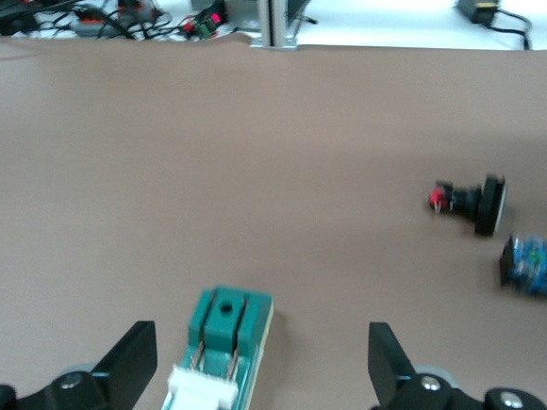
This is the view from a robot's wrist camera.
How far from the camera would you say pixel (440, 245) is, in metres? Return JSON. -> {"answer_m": 0.320}
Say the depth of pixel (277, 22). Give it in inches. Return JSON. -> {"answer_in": 23.4}
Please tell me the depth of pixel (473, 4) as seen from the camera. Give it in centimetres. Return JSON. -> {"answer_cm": 72.8}
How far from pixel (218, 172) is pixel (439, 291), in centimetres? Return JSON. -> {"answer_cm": 25.0}
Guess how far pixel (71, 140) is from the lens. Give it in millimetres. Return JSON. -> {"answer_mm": 464}
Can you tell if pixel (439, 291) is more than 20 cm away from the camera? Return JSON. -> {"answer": true}
